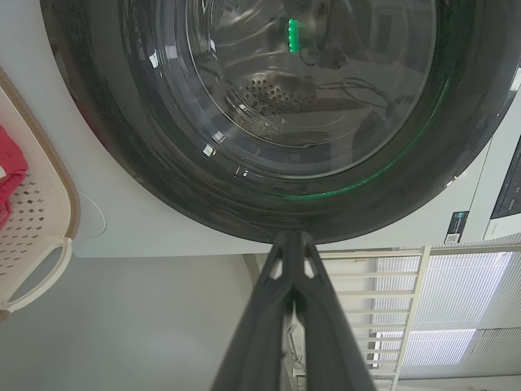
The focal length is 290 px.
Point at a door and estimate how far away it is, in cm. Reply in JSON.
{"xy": [290, 179], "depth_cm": 37.8}
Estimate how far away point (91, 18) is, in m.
0.259
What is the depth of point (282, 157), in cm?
38.5
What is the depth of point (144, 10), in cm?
27.2
